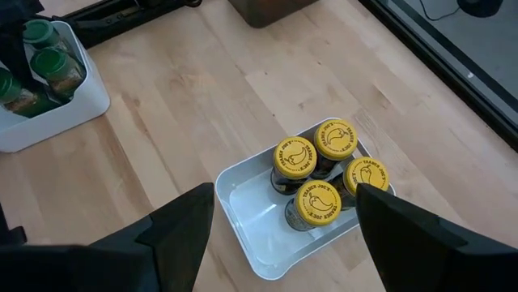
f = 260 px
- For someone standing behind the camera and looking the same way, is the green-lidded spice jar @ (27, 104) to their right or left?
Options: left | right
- left
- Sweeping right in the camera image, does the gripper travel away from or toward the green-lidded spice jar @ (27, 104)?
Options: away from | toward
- away from
